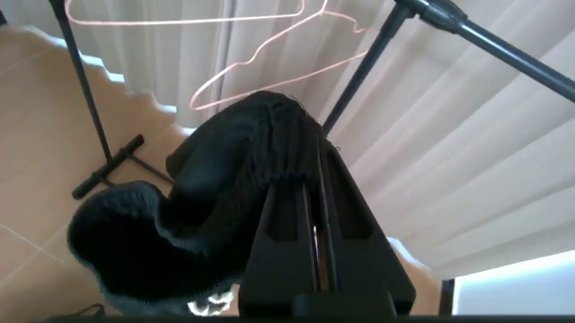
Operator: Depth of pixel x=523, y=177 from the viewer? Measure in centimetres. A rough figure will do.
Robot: 91 cm
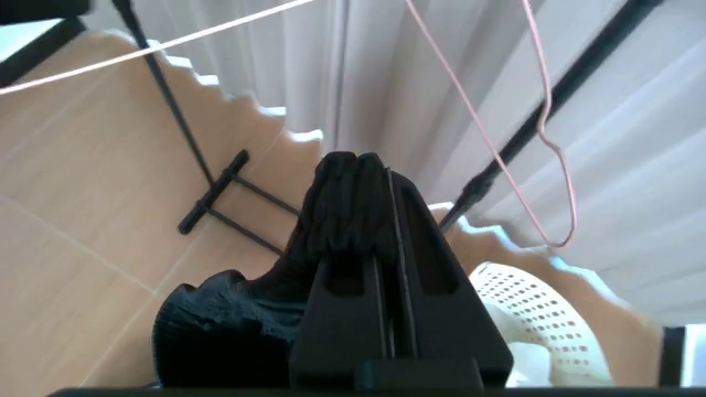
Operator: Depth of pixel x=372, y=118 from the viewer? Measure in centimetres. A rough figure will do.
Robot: 123 cm
